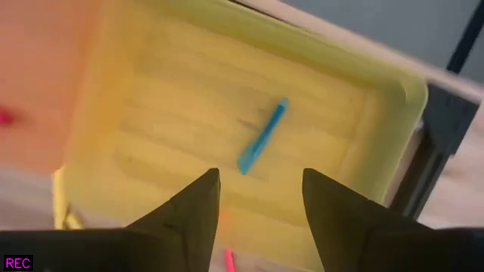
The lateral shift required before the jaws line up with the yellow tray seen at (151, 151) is one hundred three millimetres left.
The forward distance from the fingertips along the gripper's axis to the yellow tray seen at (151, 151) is one hundred thirty-nine millimetres.
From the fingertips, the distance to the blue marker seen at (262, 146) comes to one hundred forty-nine millimetres.
